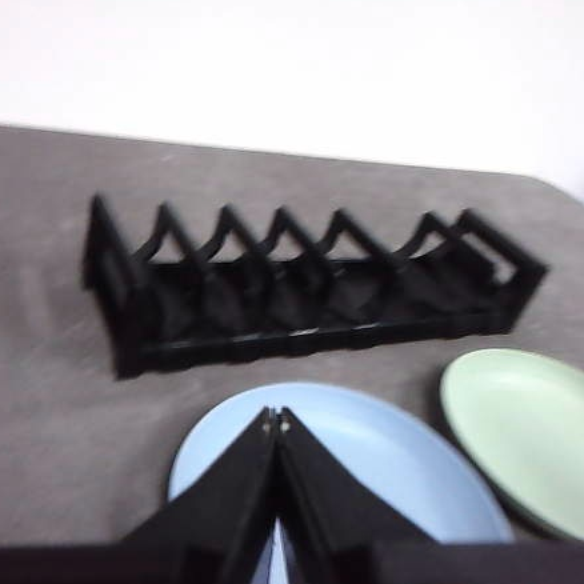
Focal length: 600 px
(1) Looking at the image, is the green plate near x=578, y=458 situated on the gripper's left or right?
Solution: Right!
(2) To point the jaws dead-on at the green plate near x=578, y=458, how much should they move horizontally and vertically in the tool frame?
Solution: It's 233mm right and 202mm down.
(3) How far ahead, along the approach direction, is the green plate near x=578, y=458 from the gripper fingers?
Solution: Roughly 283mm ahead of the tips.
